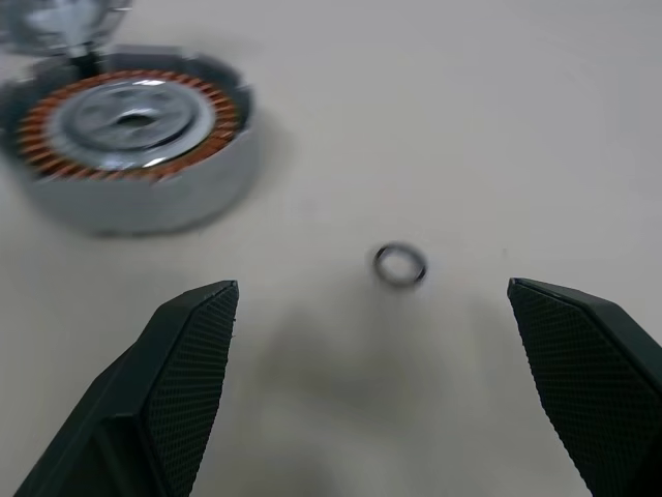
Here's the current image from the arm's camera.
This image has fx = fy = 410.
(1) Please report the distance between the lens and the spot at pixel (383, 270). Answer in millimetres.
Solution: The depth is 145 mm.
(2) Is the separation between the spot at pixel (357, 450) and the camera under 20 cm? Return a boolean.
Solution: true
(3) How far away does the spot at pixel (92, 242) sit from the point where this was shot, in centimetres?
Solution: Approximately 14.4 cm.
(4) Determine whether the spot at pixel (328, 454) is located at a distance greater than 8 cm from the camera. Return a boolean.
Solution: true
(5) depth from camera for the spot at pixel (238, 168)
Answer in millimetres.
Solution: That's 164 mm.
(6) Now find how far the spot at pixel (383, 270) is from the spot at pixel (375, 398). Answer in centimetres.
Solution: Roughly 4.8 cm in a straight line.
